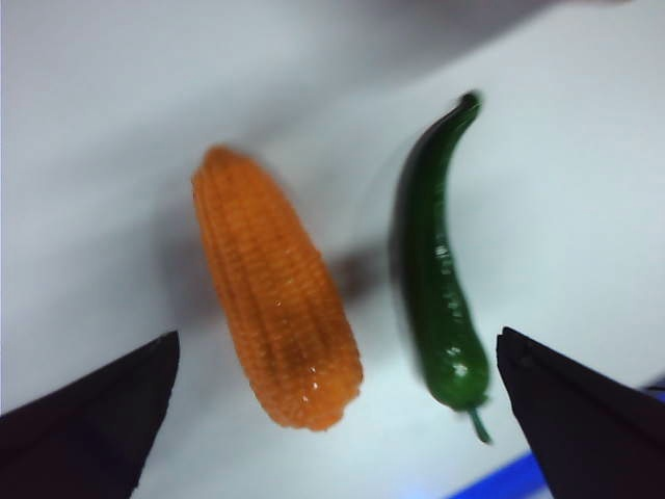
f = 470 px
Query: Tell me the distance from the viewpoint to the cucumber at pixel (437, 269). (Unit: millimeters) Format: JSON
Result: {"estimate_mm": 222}
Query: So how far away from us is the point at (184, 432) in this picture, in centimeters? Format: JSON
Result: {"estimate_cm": 24.0}
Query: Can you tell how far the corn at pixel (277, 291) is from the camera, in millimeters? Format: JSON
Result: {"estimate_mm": 188}
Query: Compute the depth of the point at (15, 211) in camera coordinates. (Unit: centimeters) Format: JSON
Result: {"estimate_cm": 24.2}
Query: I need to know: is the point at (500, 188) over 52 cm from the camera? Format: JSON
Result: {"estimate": false}
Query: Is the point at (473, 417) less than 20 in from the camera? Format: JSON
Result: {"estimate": true}
